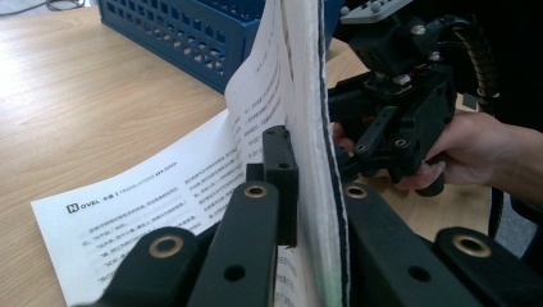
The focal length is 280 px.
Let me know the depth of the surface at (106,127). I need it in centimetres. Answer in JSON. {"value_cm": 25.9}
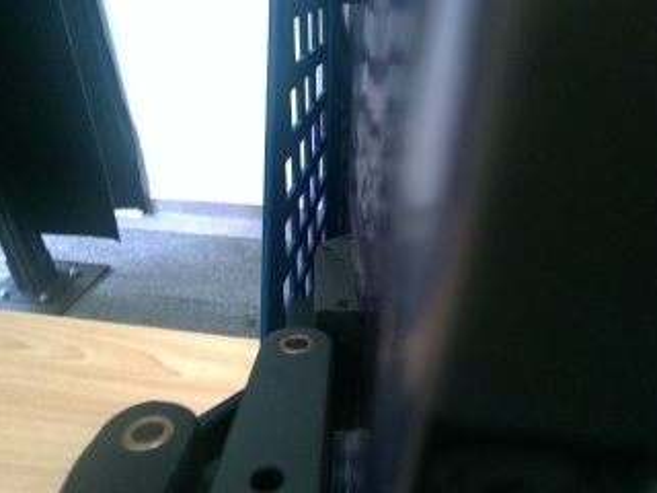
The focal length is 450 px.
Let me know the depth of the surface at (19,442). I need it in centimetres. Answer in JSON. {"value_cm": 29.2}
